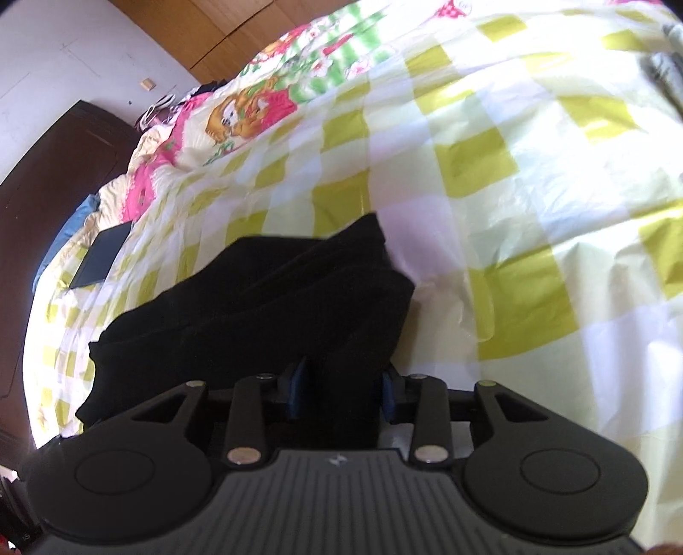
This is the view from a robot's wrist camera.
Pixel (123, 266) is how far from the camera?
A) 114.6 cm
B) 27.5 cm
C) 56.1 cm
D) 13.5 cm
C
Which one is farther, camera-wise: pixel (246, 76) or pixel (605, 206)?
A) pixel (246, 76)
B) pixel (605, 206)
A
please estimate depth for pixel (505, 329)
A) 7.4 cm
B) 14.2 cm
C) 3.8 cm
B
